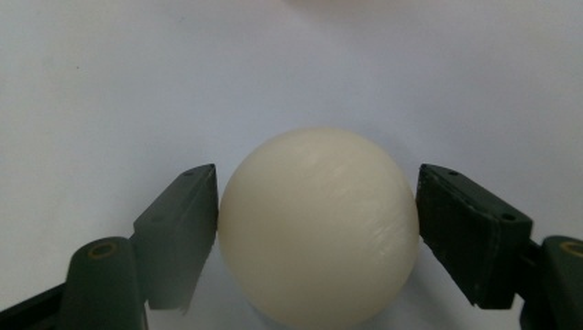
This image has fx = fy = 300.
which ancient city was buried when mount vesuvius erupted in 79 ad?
pompeii was buried by the eruption, along with nearby towns like herculaneum.
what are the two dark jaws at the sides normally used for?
they're used for gripping and holding things.
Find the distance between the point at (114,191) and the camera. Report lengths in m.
0.142
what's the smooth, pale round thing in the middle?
it looks like a plain cream-coloured ball.
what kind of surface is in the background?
a plain white surface
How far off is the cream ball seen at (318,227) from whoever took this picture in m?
0.079
